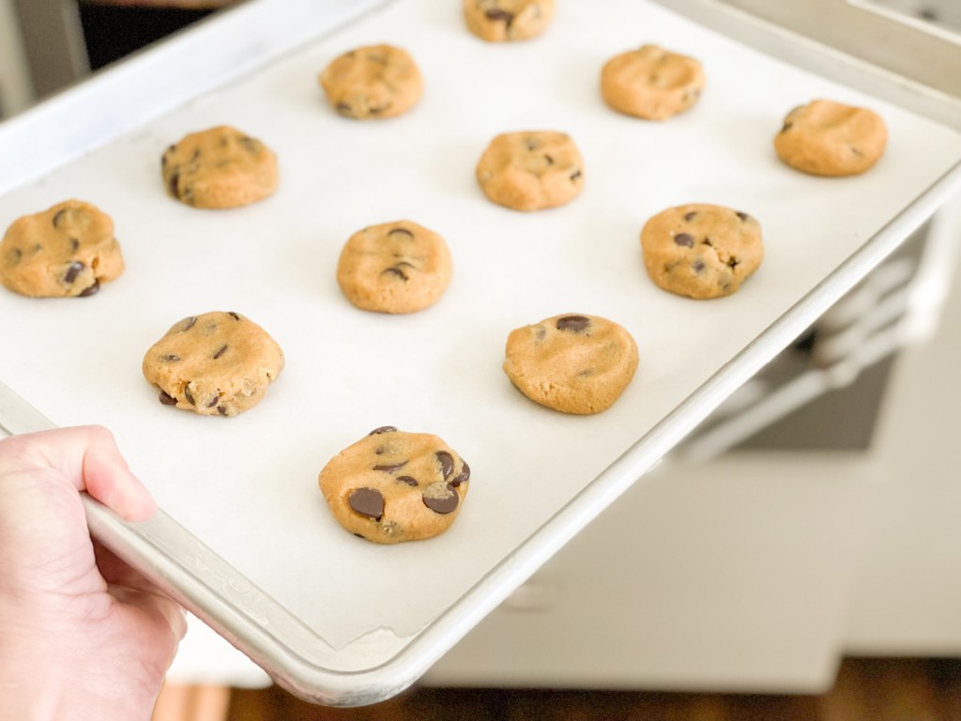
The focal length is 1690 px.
the depth at pixel (273, 201)?
A) 74 centimeters
B) 126 centimeters
C) 43 centimeters
A) 74 centimeters
Could you estimate how far the cookie dough ball at (395, 485) is from the camera?
A) 128 centimeters
B) 61 centimeters
B) 61 centimeters
Need depth of pixel (346, 86) from the camera.
A) 158 centimeters
B) 78 centimeters
B) 78 centimeters
